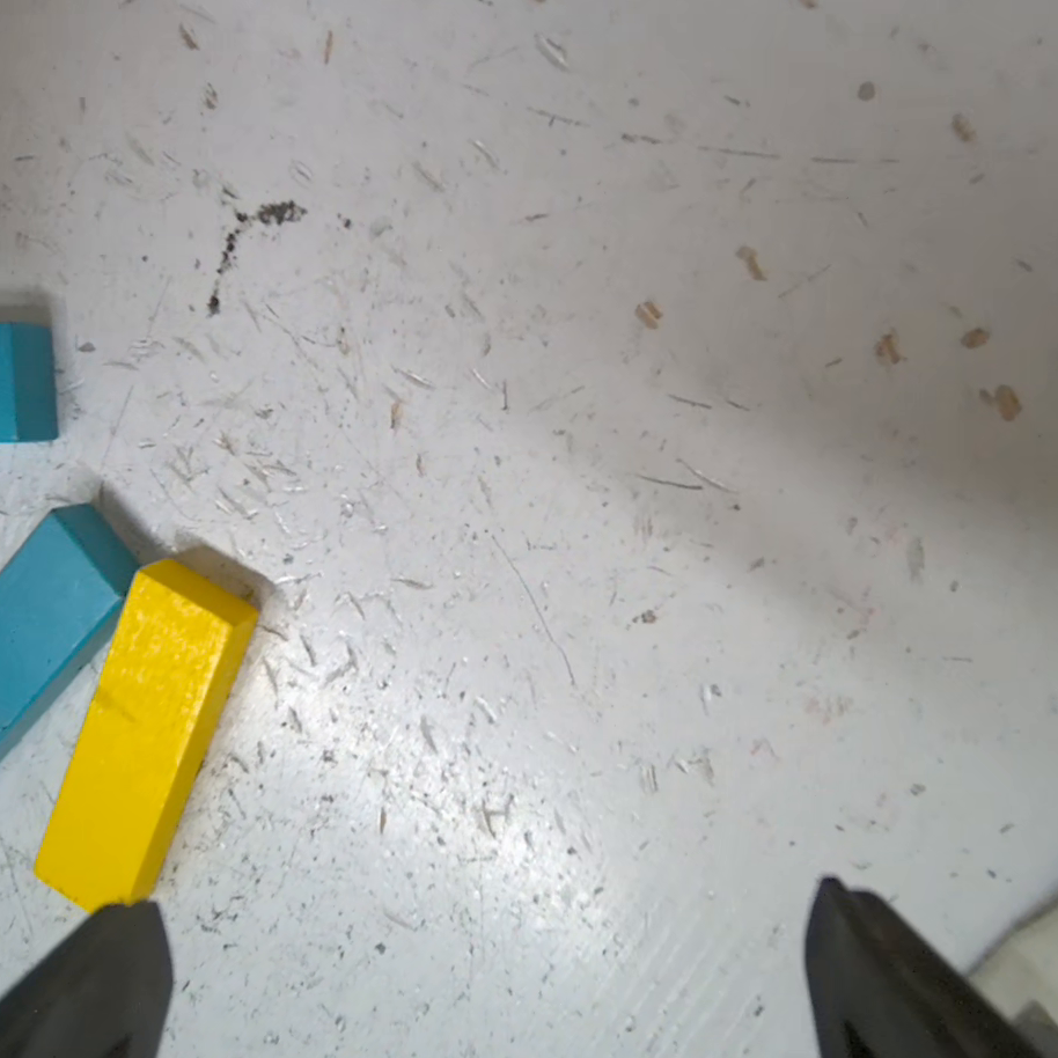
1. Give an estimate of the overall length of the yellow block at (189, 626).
9.2 centimeters
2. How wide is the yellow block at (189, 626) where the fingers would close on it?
3.2 centimeters
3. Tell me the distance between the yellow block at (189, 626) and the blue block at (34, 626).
4.4 centimeters
